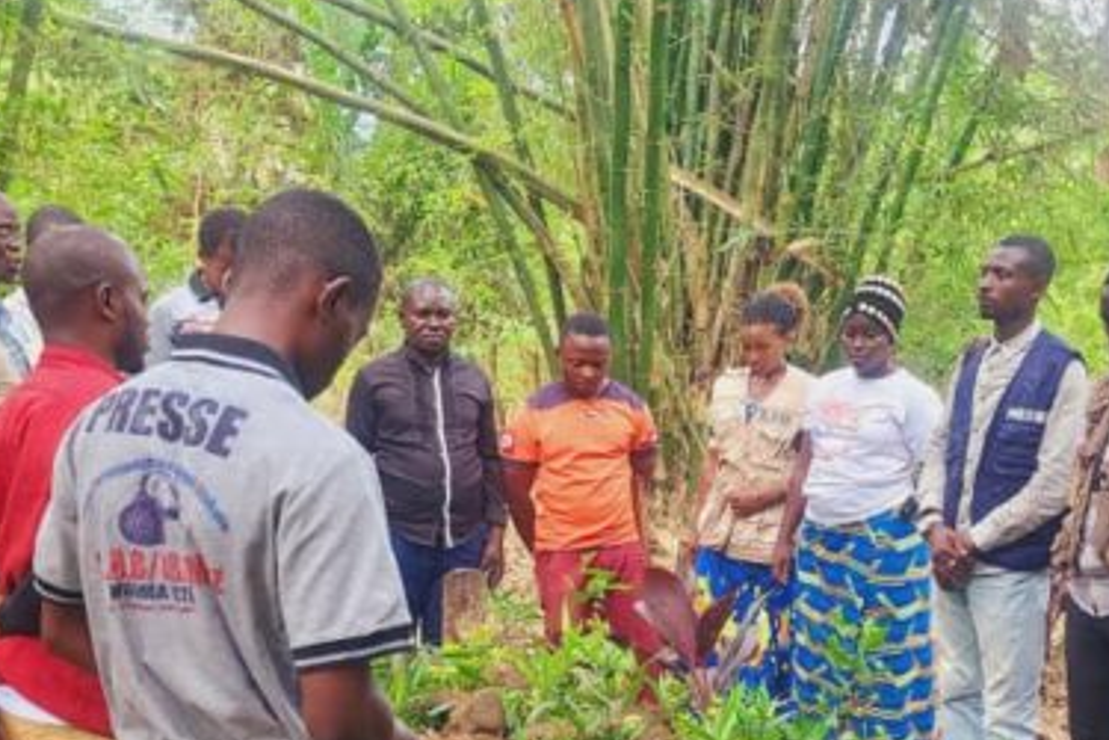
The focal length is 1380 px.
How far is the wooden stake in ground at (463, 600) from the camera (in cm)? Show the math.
Edge pixels: (462, 570), (460, 637)
Real size ≈ 22.9 cm
Size in the image = sqrt((462 - 460)^2 + (637 - 570)^2) = 67 px
Distance from the camera = focal length * real size / size in the image = 1380 * 22.9 / 67 = 471.7 cm
